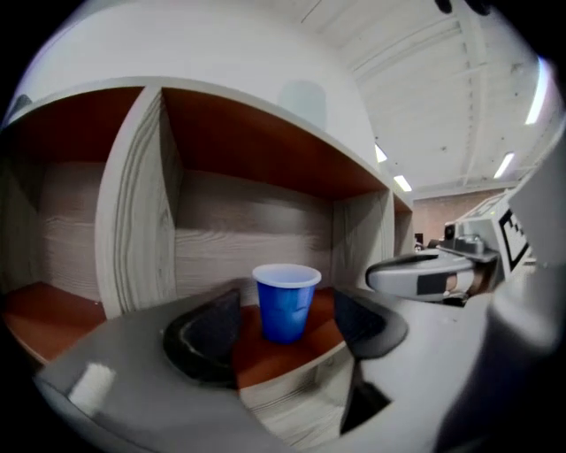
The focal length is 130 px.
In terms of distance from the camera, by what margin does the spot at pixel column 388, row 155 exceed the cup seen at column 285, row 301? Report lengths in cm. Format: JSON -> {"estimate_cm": 201.8}
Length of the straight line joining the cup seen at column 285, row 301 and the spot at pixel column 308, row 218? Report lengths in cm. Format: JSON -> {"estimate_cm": 17.8}
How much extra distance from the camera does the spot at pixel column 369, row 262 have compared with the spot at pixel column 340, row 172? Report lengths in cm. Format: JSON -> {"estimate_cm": 5.5}
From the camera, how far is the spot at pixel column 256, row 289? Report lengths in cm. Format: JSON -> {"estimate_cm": 20.4}
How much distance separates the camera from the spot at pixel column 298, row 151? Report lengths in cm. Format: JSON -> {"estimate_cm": 12.5}
